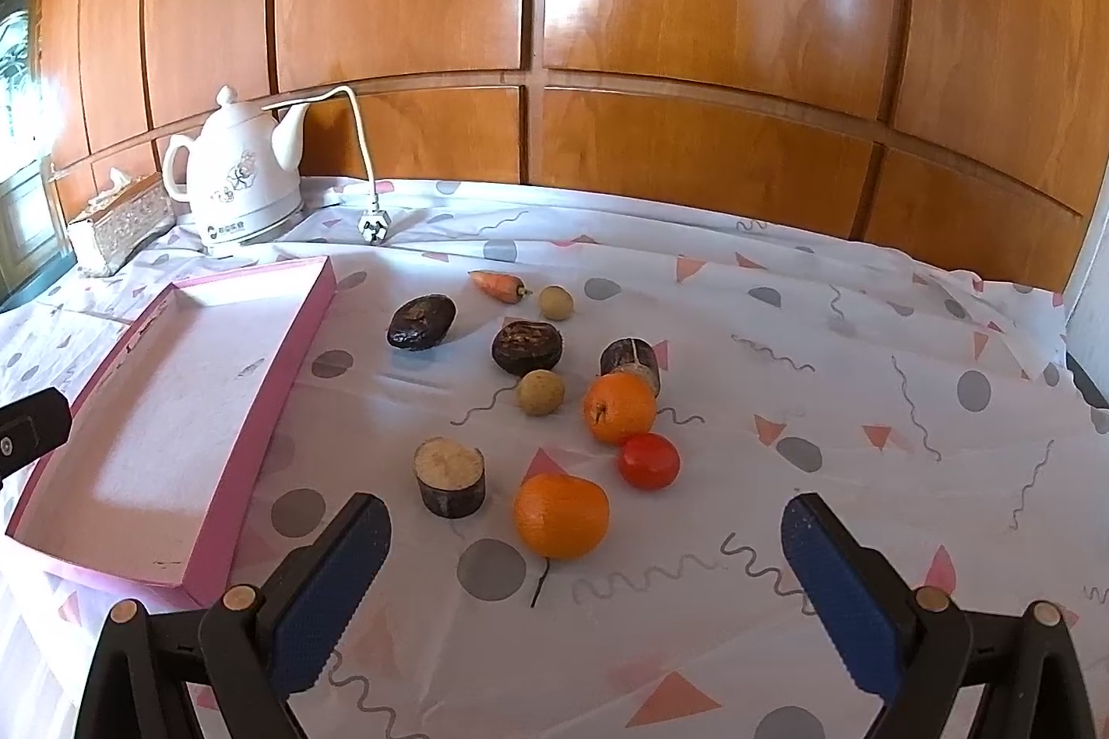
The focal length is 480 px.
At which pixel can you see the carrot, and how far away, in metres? (497,286), 0.367 m
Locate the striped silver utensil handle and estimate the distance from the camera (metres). I don't see the striped silver utensil handle anywhere in the frame.
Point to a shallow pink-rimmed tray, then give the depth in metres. (285,356), 0.260 m
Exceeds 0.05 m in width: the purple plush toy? No purple plush toy in view, so I can't say.
